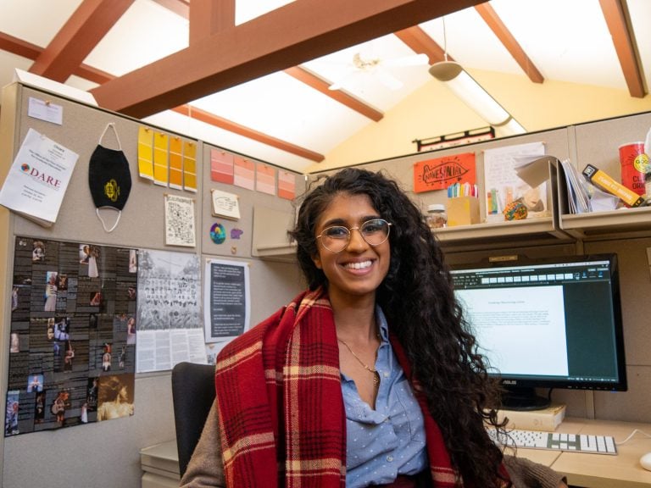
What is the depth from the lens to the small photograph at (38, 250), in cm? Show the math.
Edge pixels: (38, 240), (38, 261)
Real size across the view: about 5.2 cm
Size in the image = 261 - 240 = 21 px
Focal length: about 540 px
Depth = focal length * real size / size in the image = 540 * 5.2 / 21 = 133.7 cm
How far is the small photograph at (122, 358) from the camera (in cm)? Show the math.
Edge pixels: (123, 346), (123, 369)
Real size across the view: about 6.3 cm
Size in the image = 369 - 346 = 23 px
Depth = focal length * real size / size in the image = 540 * 6.3 / 23 = 147.9 cm
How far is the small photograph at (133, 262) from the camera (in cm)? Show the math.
Edge pixels: (133, 249), (133, 273)
Real size across the view: about 6.6 cm
Size in the image = 273 - 249 = 24 px
Depth = focal length * real size / size in the image = 540 * 6.6 / 24 = 148.5 cm
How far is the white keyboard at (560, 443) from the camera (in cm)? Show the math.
Edge pixels: (491, 436), (616, 445)
Real size across the view: about 30.3 cm
Size in the image = sqrt((616 - 491)^2 + (445 - 436)^2) = 125 px
Depth = focal length * real size / size in the image = 540 * 30.3 / 125 = 130.9 cm
